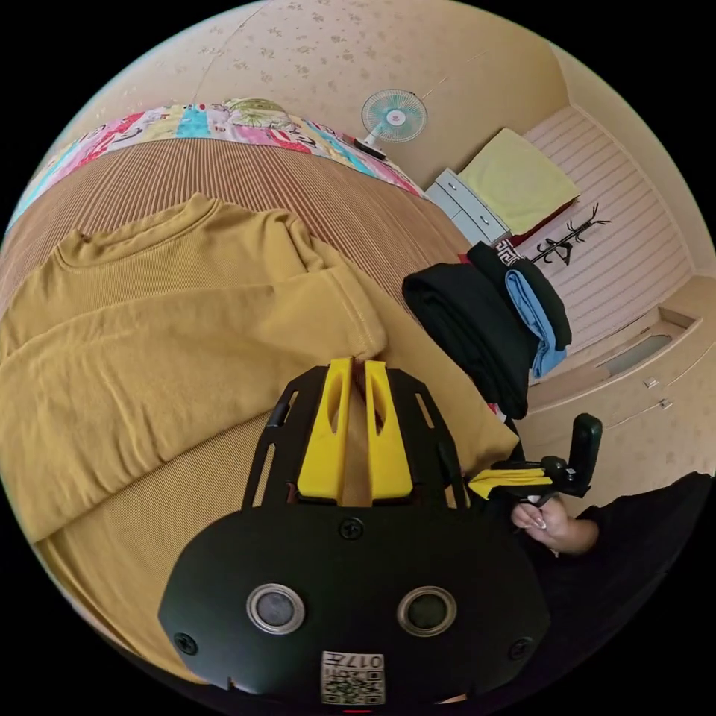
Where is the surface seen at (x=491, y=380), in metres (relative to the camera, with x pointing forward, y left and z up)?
(0.369, -0.256, -0.027)

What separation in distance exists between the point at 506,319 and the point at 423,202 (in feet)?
3.028

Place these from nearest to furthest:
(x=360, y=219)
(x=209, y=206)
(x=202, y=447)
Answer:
(x=202, y=447) < (x=209, y=206) < (x=360, y=219)

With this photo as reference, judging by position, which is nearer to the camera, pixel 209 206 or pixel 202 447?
pixel 202 447

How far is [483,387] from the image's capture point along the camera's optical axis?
1.247 ft

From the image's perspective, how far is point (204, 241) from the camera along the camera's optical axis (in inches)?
7.15

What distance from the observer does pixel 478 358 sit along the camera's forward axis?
357 millimetres

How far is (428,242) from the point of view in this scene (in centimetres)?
61.2

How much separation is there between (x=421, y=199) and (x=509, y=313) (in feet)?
3.062

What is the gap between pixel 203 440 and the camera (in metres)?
0.133

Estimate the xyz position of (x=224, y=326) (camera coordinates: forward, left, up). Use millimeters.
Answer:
(165, 126, 36)

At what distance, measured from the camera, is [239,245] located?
0.691ft

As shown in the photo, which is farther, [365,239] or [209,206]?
[365,239]

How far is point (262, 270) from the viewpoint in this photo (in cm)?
21.4

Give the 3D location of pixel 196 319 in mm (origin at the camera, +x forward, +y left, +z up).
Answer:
(152, 149, 42)

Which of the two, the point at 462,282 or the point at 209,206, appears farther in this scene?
the point at 462,282

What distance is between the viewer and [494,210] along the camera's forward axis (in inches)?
63.62

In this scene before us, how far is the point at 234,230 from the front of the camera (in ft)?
0.703

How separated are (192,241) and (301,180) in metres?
0.363

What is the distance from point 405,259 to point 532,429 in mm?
1814

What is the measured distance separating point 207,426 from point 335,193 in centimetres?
57.1

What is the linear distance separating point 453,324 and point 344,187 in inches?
19.90

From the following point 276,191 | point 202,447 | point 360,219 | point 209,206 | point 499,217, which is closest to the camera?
point 202,447
